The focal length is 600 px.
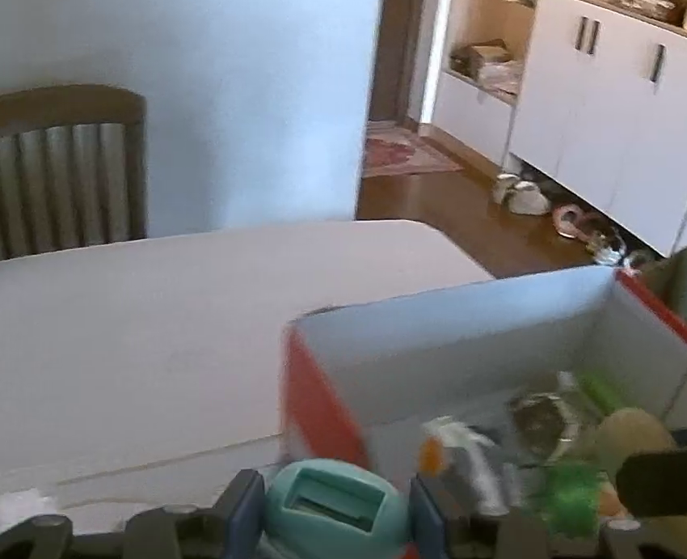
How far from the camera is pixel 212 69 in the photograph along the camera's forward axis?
120.8 cm

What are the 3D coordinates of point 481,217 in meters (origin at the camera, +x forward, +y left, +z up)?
(2.506, -0.581, 0.269)

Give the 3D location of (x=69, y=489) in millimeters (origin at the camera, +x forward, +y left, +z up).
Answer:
(349, 181, -133)

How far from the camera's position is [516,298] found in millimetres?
422

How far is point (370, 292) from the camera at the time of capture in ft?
1.884

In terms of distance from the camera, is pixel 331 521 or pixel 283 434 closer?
pixel 331 521

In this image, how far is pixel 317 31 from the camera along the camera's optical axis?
125.8cm

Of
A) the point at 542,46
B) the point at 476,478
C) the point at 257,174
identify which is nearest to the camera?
the point at 476,478

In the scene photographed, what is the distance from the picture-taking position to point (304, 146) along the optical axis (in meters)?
1.402

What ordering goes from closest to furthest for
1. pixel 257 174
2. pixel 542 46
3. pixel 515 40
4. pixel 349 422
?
pixel 349 422, pixel 257 174, pixel 542 46, pixel 515 40

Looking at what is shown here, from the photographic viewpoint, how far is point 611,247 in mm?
2199

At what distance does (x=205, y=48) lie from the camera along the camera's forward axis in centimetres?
117.5

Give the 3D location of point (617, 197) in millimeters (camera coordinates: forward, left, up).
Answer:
(2149, -1054, 334)

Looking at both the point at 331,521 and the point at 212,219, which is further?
the point at 212,219

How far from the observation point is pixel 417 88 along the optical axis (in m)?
3.143

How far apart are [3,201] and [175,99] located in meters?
0.413

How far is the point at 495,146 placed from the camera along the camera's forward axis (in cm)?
278.8

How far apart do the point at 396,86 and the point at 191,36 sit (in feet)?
7.221

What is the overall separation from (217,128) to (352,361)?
1.021 metres

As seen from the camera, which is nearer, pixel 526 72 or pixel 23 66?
pixel 23 66

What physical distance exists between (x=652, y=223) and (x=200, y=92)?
1.649m

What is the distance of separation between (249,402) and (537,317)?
0.226 meters

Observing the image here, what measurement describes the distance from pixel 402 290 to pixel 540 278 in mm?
184
